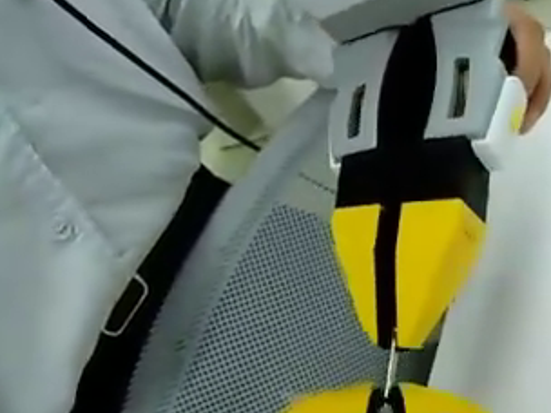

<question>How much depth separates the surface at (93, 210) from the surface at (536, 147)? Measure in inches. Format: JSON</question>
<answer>{"result_in": 4.2}</answer>
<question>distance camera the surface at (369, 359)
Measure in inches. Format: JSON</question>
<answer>{"result_in": 11.2}</answer>
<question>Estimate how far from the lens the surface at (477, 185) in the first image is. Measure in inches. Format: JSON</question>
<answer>{"result_in": 4.2}</answer>
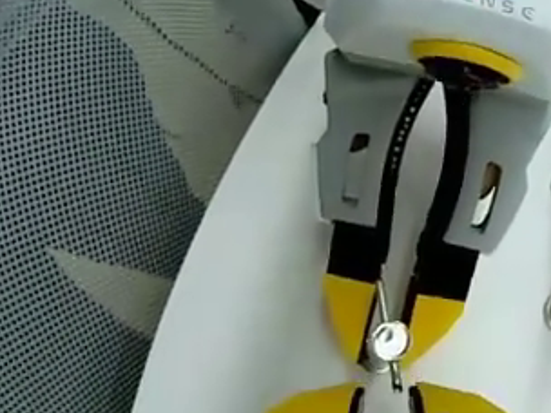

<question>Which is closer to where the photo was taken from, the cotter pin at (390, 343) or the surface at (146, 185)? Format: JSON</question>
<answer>{"result": "cotter pin at (390, 343)"}</answer>
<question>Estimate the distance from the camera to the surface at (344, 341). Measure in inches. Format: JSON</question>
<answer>{"result_in": 6.0}</answer>
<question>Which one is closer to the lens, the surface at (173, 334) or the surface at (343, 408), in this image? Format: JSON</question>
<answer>{"result": "surface at (343, 408)"}</answer>
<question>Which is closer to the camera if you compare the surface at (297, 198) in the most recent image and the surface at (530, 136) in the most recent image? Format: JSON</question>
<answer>{"result": "surface at (530, 136) in the most recent image"}</answer>
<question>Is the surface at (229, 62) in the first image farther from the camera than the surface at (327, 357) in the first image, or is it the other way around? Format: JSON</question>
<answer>{"result": "surface at (229, 62) in the first image"}</answer>
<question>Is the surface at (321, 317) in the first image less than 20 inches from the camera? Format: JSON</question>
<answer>{"result": true}</answer>
